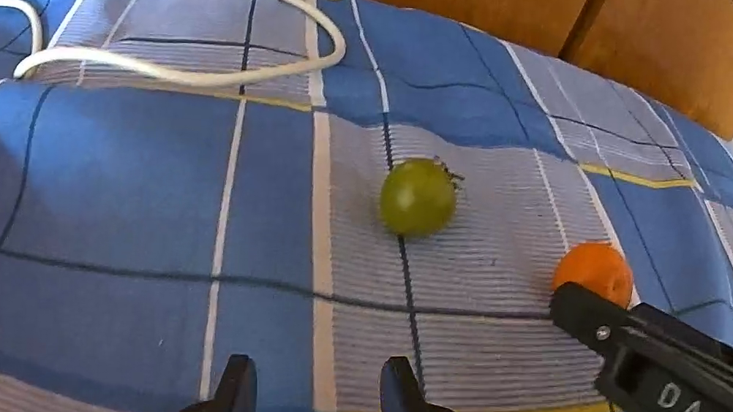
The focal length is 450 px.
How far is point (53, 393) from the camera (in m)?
0.12
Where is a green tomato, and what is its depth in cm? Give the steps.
Pixel: (417, 196)
Edges: (410, 238), (427, 158)
Apparent size = sqrt((427 - 410)**2 + (238 - 158)**2) = 82 px
Real size ~ 3.4 cm
Depth = focal length * real size / apparent size = 450 * 3.4 / 82 = 18.7 cm
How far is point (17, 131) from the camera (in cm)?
17.1
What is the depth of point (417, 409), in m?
0.09
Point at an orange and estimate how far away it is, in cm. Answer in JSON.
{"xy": [596, 269], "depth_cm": 16.6}
